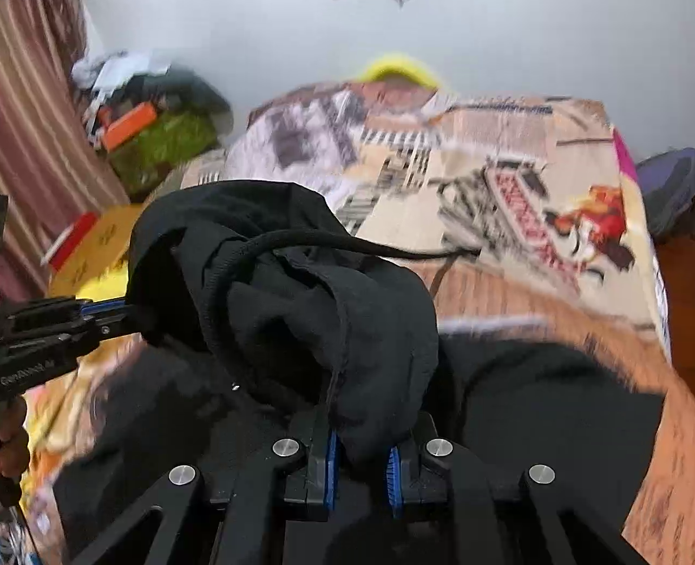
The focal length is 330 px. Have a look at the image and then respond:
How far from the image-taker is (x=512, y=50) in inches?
35.41

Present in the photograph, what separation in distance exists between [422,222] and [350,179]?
0.594 feet

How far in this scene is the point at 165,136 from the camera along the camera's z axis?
4.249ft

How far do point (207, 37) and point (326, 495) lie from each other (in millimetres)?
1775

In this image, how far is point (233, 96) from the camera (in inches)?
55.82

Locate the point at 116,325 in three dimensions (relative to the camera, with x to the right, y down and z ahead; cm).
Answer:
(-14.2, 2.4, 16.7)

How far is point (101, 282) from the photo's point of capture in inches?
18.64

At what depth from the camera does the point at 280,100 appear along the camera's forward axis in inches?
24.62

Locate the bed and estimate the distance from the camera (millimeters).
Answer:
[556,197], 421 millimeters

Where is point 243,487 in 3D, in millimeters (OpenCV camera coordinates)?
(-24, 45, 61)

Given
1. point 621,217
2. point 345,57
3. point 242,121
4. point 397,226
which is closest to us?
point 397,226

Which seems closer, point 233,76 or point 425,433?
point 425,433

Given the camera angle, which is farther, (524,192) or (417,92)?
(417,92)

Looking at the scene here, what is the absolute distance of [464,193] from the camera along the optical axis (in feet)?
1.412

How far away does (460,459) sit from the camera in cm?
7.0

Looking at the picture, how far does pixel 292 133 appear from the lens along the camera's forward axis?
56.9cm

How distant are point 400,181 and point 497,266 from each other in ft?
0.808

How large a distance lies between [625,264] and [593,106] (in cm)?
36.2

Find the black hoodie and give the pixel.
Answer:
(313,300)
